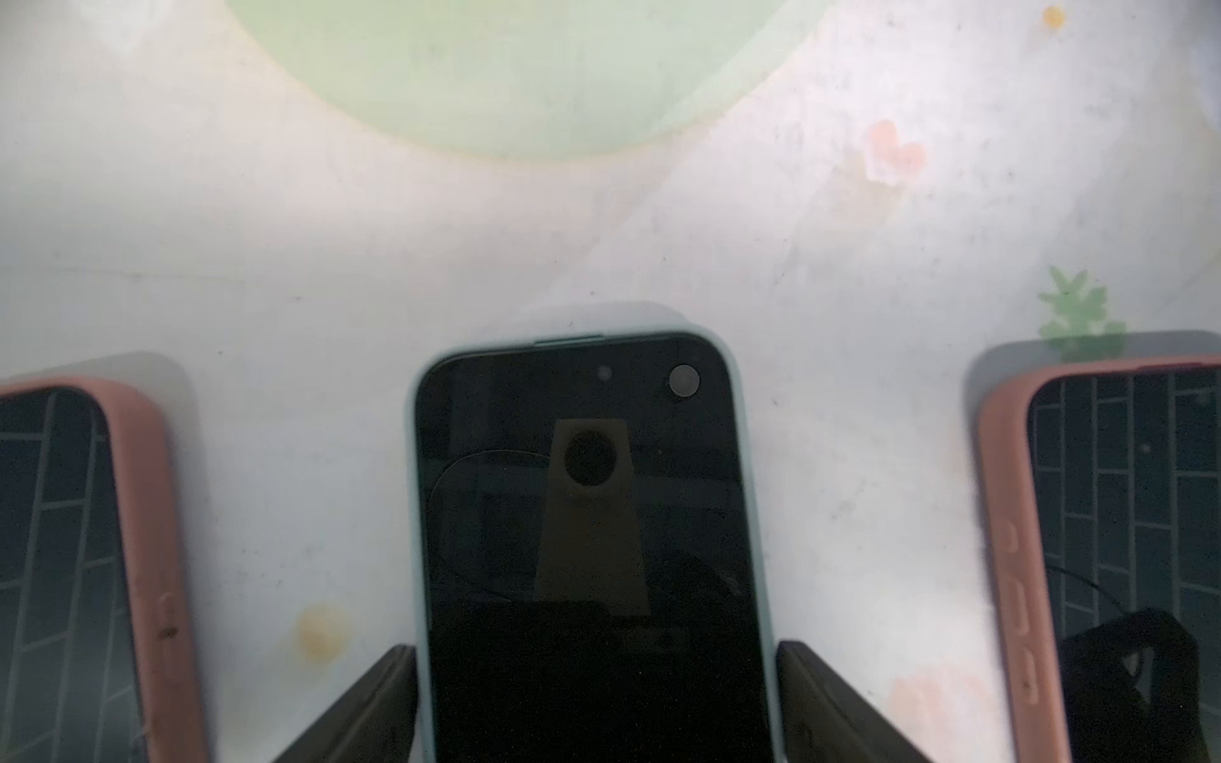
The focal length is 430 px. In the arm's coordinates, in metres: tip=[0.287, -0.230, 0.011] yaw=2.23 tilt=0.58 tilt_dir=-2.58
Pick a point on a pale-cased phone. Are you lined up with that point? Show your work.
Pale-cased phone: at (589, 528)
Where the gripper would land: (596, 650)
Gap right in the image ≈ -0.002 m
Gap up in the image ≈ 0.025 m
Image right, in the arm's axes = (cos(yaw), sin(yaw)) = (cos(2.23), sin(2.23)) = (-0.612, 0.790)
Image up, in the arm's axes = (-sin(yaw), cos(yaw)) = (-0.790, -0.612)
Move = gap right × image right + gap up × image up = -0.002 × (-0.612, 0.790) + 0.025 × (-0.790, -0.612) = (-0.019, -0.017) m
Goal = tip + move = (0.287, -0.230) + (-0.019, -0.017) = (0.268, -0.247) m
Length of the move = √((-0.019)² + (-0.017)²) = 0.025 m
Lined up (within 0.02 m)? 0.025 ≥ 0.02, so no
